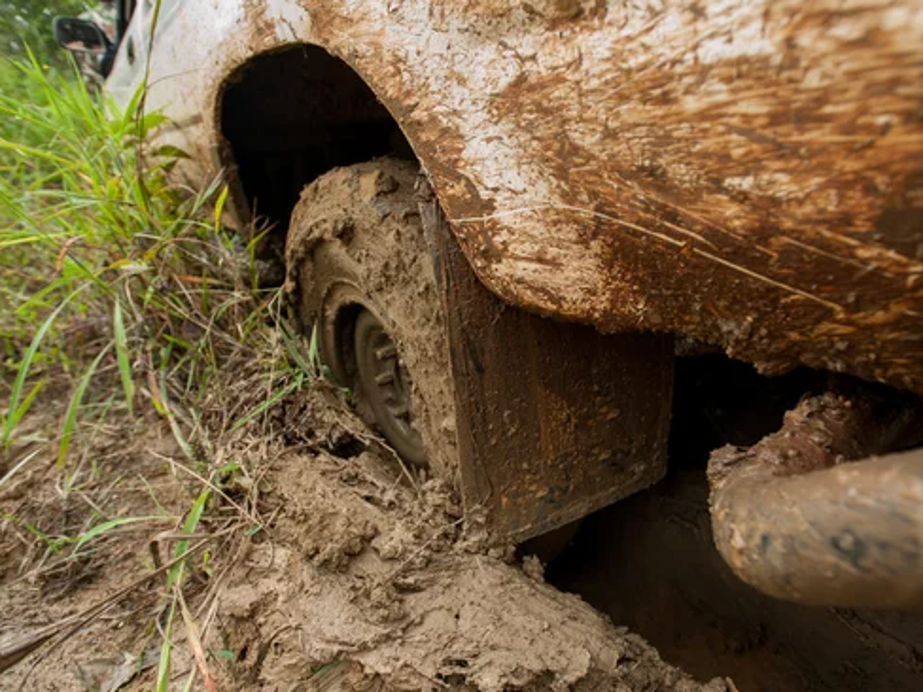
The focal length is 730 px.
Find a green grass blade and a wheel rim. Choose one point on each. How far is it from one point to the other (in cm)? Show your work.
Green grass blade: at (25, 375), depth ≈ 149.7 cm
Wheel rim: at (386, 386), depth ≈ 147.1 cm
Difference across the image ≈ 74.2 cm
Depth difference = 149.7 - 147.1 = 2.6 cm
Distance = √(difference across the image² + depth difference²) = √(74.2² + 2.6²) = 74.2 cm
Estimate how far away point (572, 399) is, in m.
1.156
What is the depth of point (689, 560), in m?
1.530
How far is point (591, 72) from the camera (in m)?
0.741
